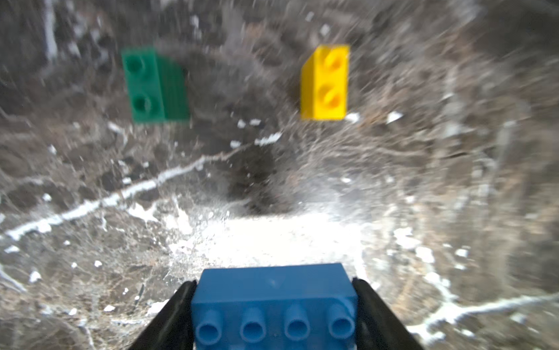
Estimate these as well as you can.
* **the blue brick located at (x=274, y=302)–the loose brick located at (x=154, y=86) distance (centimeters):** 10.2
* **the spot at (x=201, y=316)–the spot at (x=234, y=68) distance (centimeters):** 12.5
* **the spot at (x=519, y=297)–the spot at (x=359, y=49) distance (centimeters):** 22.1
